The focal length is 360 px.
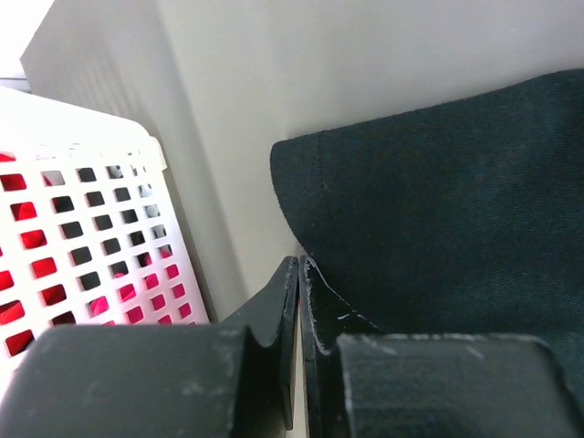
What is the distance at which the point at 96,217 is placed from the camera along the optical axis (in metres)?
0.15

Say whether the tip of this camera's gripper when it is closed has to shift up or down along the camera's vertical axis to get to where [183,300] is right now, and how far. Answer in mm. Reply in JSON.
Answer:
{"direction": "down", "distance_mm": 22}

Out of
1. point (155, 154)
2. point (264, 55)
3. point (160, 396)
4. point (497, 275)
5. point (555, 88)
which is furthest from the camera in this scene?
point (155, 154)

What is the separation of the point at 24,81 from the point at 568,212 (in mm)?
371

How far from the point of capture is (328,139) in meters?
0.12

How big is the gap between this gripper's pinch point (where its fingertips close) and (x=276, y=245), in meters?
0.02

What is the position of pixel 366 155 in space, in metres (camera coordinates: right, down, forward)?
(0.023, -0.021, 0.117)

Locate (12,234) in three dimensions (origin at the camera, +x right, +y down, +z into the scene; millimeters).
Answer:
(-95, 5, 118)

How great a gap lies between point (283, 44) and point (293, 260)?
8.1 centimetres

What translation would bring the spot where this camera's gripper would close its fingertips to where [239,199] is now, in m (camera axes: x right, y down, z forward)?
(-0.028, -0.029, 0.018)

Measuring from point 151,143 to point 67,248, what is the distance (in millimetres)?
76

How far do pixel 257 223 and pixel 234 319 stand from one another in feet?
0.28

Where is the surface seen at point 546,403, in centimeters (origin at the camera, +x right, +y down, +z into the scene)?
(2.1, 1.5, 3.0)

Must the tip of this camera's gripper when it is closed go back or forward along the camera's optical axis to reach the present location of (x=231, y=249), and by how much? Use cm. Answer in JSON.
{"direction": "forward", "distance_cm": 3.1}

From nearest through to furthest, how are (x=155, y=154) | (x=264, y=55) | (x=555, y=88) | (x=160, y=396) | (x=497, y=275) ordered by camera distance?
(x=160, y=396), (x=555, y=88), (x=497, y=275), (x=264, y=55), (x=155, y=154)

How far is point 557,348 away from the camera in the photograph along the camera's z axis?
0.327 ft

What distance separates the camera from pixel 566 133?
8.5 centimetres

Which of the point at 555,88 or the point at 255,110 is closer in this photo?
the point at 555,88

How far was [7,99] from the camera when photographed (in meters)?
0.13

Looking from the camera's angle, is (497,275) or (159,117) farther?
(159,117)

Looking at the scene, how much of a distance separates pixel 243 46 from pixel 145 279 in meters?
0.11

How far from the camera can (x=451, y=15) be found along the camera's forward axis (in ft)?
0.32

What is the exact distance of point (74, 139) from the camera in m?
0.15

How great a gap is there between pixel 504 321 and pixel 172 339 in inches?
4.20

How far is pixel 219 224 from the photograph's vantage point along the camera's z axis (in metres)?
0.18

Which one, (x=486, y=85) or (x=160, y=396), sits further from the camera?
(x=486, y=85)

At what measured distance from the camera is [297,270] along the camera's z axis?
13.1 cm
